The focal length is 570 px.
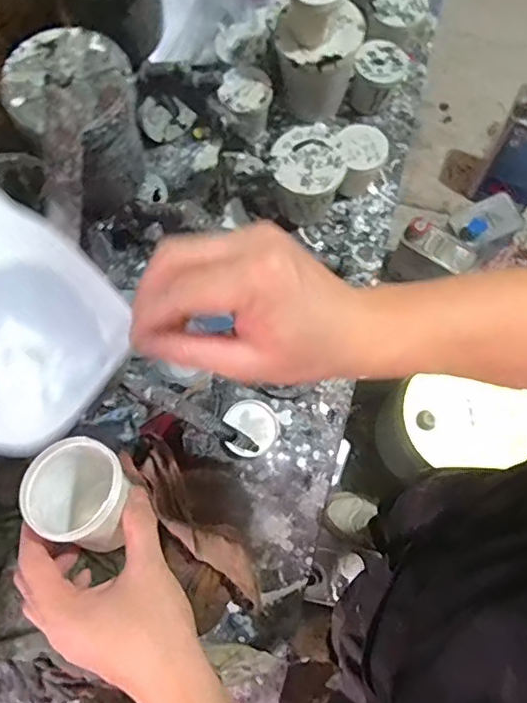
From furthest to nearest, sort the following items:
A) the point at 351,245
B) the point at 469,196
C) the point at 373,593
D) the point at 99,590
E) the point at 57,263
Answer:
the point at 469,196, the point at 351,245, the point at 373,593, the point at 99,590, the point at 57,263

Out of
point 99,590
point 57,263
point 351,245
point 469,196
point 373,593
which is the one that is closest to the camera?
point 57,263

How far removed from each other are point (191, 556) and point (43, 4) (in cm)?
59.3

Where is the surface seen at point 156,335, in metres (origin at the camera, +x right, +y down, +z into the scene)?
(-0.056, -0.008, 0.296)

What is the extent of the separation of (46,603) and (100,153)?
34.2cm

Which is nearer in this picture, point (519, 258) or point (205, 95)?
point (205, 95)

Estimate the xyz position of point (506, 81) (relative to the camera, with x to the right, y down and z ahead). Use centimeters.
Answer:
(60.9, -67.5, 148.1)

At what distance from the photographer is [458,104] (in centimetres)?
151.2

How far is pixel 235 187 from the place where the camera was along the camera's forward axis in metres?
0.780

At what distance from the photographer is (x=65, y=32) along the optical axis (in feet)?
1.484

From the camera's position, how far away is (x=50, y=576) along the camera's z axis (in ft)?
1.158

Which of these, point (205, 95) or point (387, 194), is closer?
point (205, 95)

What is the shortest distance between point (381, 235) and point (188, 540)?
0.462 meters

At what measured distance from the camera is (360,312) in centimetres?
30.6

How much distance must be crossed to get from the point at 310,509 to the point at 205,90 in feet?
1.595

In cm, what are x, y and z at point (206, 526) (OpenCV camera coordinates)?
(-6.7, 20.4, 65.2)

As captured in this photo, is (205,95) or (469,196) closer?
(205,95)

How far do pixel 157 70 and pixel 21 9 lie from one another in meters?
0.136

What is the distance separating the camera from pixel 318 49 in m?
0.710

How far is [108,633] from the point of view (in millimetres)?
328

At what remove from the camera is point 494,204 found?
1.293m

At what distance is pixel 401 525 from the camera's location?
0.658m

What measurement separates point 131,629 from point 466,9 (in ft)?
5.277
